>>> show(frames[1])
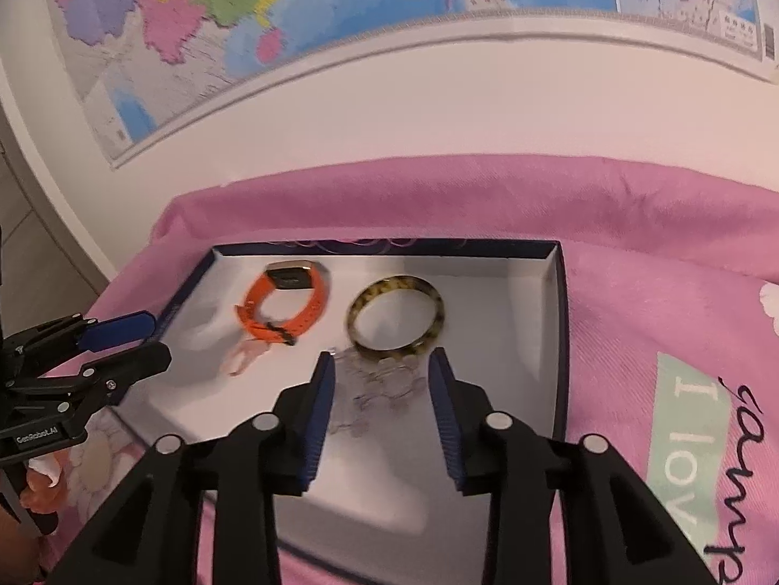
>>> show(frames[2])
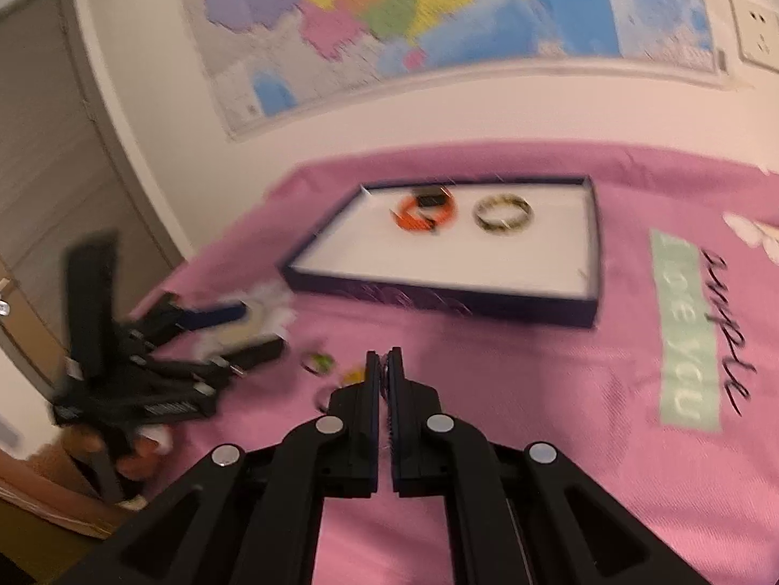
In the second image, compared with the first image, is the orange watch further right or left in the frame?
Right
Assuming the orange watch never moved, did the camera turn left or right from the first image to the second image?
Left
